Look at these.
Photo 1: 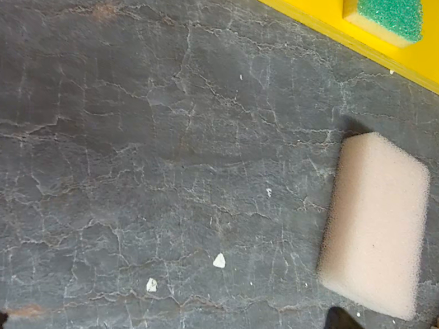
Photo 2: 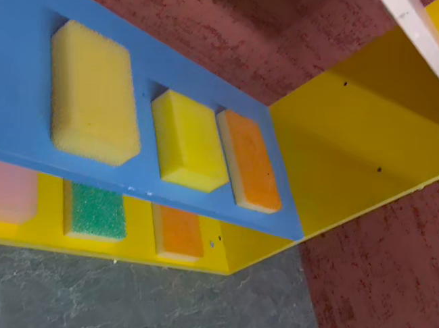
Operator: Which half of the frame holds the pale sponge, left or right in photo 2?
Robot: left
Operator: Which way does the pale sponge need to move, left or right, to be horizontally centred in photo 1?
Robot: left
